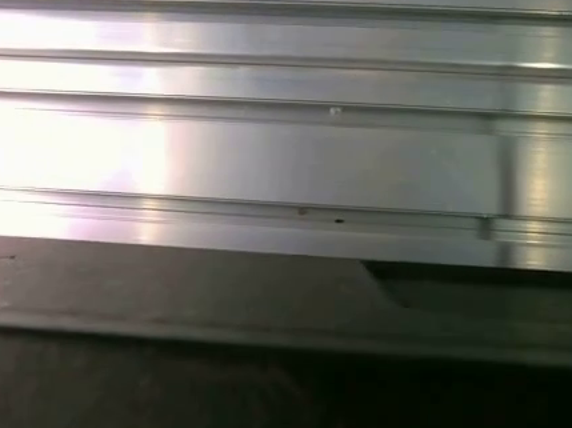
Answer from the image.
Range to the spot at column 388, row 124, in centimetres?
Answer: About 21.1 centimetres.
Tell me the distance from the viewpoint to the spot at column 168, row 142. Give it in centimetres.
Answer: About 22.3 centimetres.
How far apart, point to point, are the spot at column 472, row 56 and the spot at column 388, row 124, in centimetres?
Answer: About 4.2 centimetres.
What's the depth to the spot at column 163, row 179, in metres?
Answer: About 0.226 metres.
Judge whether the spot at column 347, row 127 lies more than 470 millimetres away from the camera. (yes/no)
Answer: No.
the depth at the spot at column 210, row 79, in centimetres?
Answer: About 21.5 centimetres.
